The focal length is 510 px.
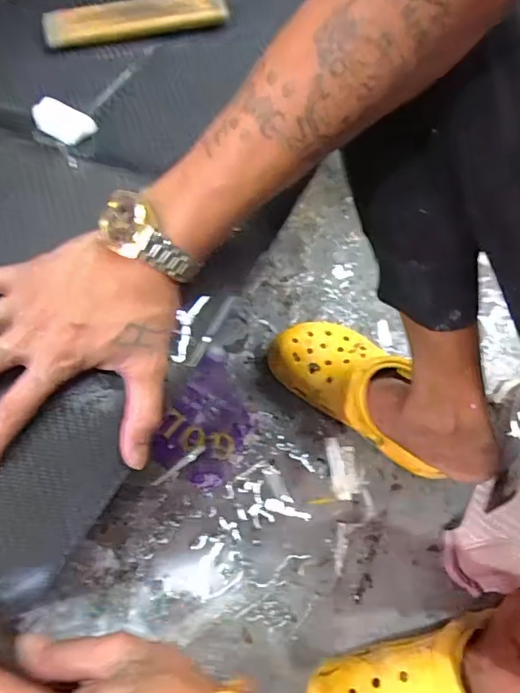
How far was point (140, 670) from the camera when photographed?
0.273 meters

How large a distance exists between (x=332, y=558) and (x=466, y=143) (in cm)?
43.1

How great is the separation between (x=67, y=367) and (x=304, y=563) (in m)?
0.371

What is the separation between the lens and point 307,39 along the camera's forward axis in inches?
9.94

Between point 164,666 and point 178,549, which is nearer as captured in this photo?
point 164,666

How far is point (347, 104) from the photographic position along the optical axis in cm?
26.3

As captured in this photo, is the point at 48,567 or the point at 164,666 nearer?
the point at 164,666

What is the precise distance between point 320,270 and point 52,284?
0.470m

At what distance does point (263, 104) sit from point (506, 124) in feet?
0.539

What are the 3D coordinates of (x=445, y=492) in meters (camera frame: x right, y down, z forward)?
(0.216, 0.170, 0.594)

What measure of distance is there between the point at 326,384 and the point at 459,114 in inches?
13.18

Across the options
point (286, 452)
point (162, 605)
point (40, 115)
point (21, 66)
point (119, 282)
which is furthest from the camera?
point (286, 452)

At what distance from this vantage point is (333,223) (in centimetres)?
76.2

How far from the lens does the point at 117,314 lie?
0.305 metres

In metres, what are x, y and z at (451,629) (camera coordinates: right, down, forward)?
(0.179, 0.264, 0.476)

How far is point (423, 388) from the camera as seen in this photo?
48.0 centimetres

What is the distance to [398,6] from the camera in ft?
0.772

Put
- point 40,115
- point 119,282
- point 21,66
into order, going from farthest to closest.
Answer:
1. point 21,66
2. point 40,115
3. point 119,282

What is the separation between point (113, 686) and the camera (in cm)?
26.2

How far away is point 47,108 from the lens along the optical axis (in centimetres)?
39.1

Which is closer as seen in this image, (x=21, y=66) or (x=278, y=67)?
(x=278, y=67)

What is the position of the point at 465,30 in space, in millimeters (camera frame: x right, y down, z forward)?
(102, -157, 254)

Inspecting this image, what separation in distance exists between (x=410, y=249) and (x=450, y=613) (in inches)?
15.45
